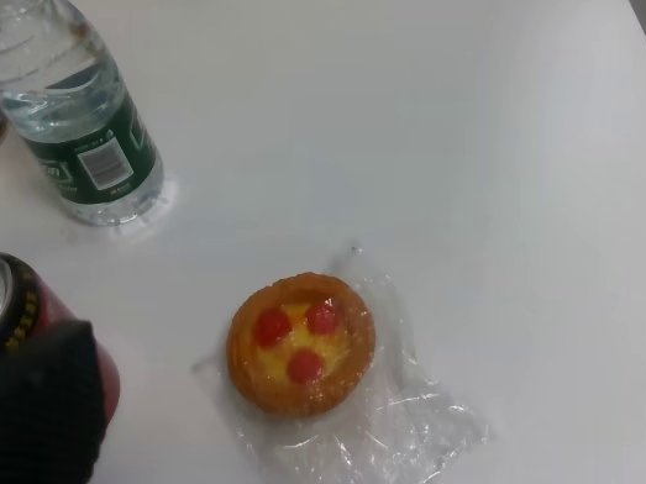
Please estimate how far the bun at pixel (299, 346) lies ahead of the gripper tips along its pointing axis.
8.5 in.
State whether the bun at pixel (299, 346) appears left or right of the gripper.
Left.
